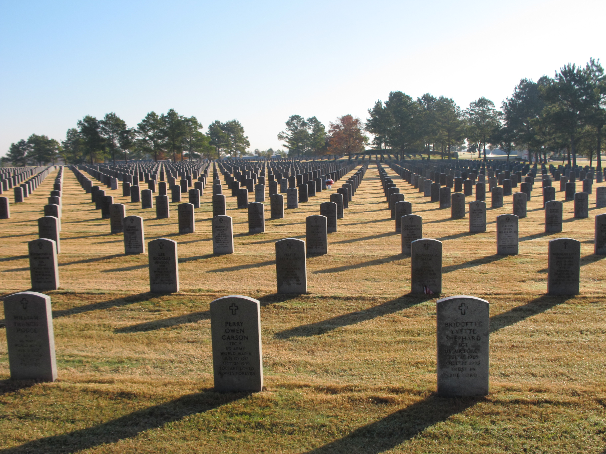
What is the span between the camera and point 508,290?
9.02 meters

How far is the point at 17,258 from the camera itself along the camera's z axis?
42.1 ft

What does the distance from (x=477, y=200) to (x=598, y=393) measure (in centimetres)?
1704

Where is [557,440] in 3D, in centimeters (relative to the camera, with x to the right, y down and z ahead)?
(233, 195, 449)

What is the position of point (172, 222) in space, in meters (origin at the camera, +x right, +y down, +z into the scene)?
(-4.96, -0.15, 18.72)

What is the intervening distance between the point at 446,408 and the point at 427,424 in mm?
387

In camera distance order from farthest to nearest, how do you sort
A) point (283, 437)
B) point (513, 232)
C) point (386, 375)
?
1. point (513, 232)
2. point (386, 375)
3. point (283, 437)

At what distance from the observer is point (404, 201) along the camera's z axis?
58.0 ft

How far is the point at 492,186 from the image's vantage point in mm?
30375

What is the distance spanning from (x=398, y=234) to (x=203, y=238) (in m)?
6.11

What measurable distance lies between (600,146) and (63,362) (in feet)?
209

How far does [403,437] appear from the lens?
464 centimetres

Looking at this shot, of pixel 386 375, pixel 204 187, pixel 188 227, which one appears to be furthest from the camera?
pixel 204 187

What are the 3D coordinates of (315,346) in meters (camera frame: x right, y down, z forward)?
(0.18, 1.67, 6.85)

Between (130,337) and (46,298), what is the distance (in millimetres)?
1809

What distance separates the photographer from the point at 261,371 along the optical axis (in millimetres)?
5723

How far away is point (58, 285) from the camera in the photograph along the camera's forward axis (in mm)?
9836

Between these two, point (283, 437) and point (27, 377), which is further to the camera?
point (27, 377)

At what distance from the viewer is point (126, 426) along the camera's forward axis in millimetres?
4953

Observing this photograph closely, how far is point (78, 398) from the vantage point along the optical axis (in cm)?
554

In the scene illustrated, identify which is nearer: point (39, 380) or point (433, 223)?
point (39, 380)

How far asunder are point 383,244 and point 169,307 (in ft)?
23.5

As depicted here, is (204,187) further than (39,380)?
Yes
